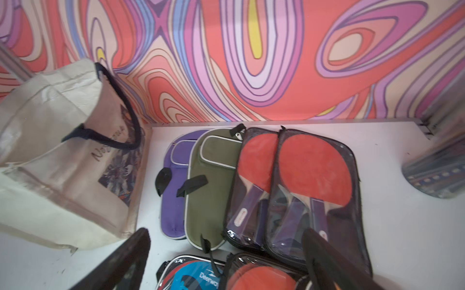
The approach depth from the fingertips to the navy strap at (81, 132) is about 15.6 cm.
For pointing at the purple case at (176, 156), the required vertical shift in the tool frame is down.
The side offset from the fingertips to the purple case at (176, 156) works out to 13.5 cm to the left.
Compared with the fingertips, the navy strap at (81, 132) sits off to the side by 21.1 cm to the left.
